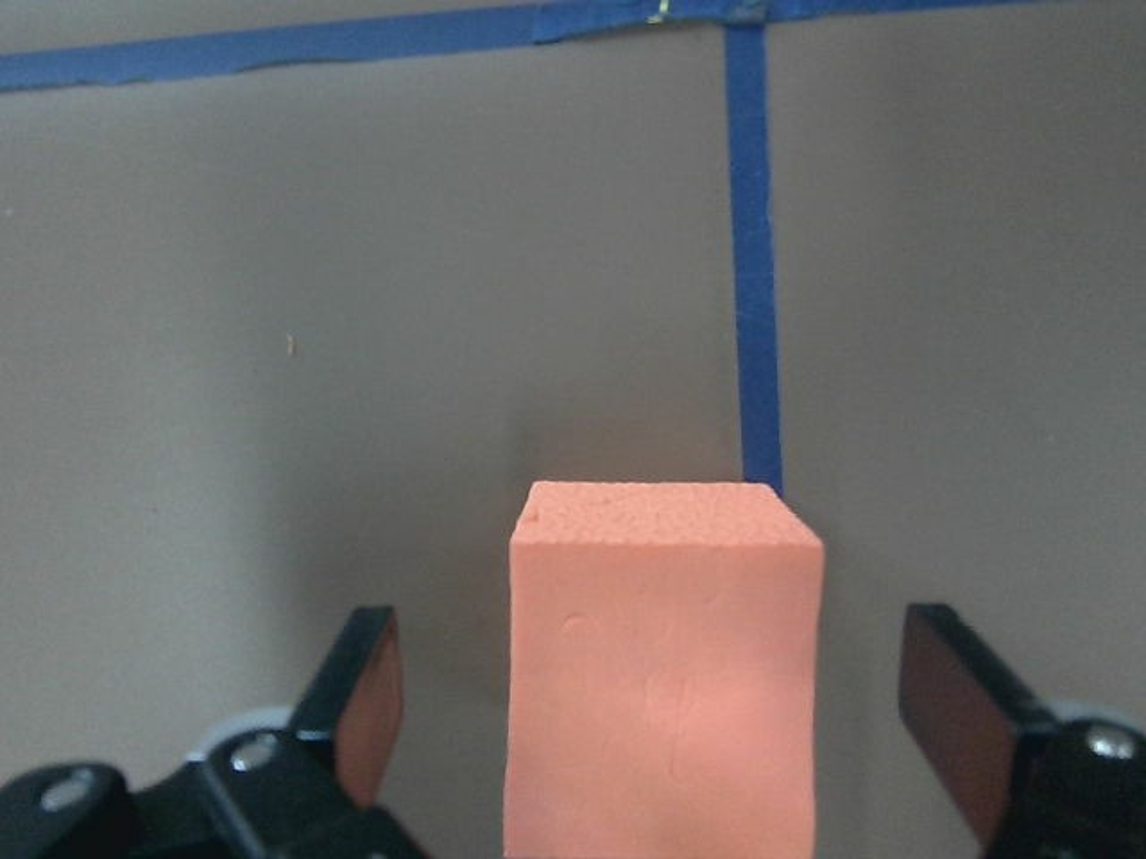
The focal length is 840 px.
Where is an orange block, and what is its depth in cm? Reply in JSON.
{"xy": [667, 598], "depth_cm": 15.0}
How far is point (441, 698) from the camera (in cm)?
21.9
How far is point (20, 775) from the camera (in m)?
0.224
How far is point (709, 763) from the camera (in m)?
0.153
